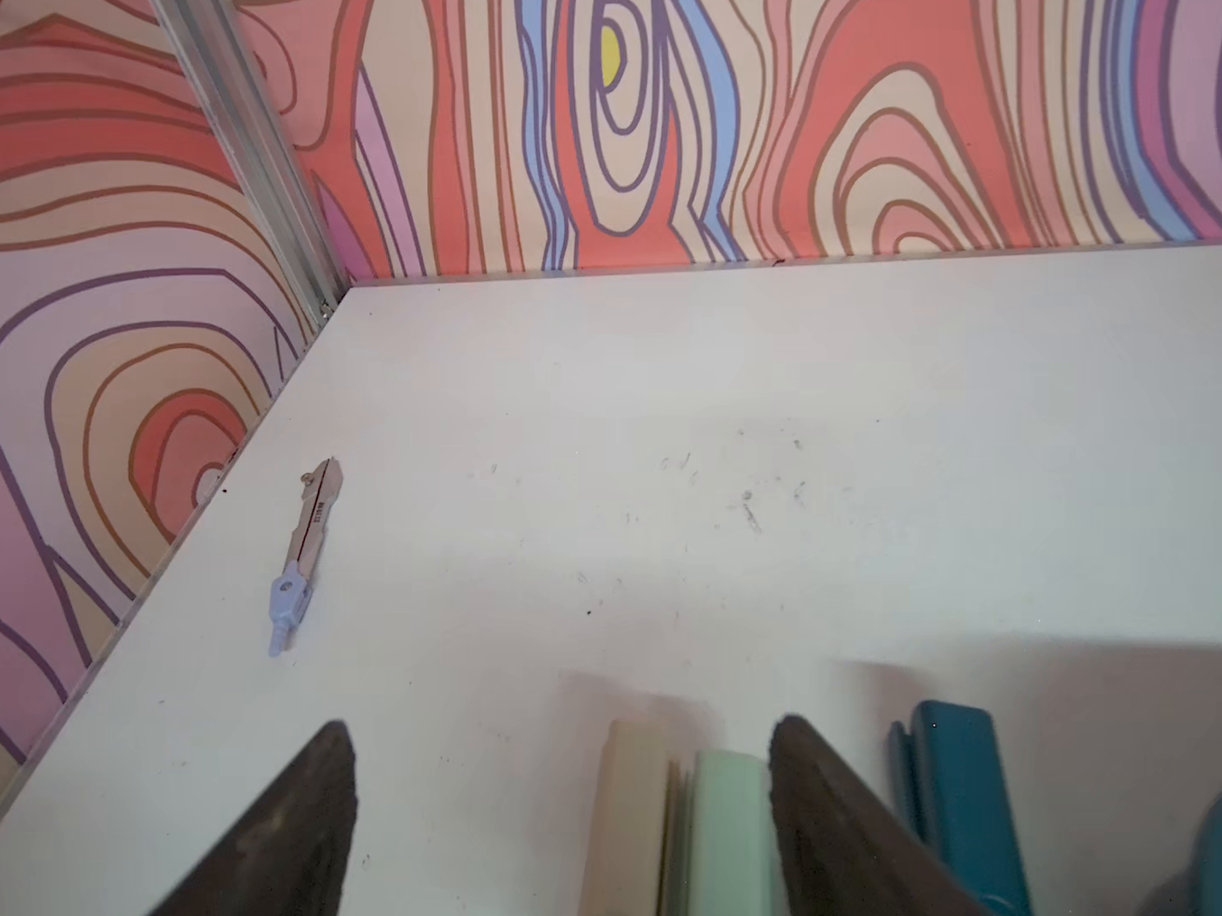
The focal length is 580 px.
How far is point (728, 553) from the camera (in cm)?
26.7
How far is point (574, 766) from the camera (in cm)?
21.8
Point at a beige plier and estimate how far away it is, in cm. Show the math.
Location: (629, 817)
Edges: (590, 834), (663, 846)
Size in the image = sqrt((663 - 590)**2 + (846 - 834)**2) = 74 px
Real size ~ 2.1 cm
Distance from the camera = focal length * real size / size in the image = 580 * 2.1 / 74 = 16.5 cm
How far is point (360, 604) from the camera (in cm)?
28.1
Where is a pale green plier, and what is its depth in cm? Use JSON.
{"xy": [727, 836], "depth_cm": 16.5}
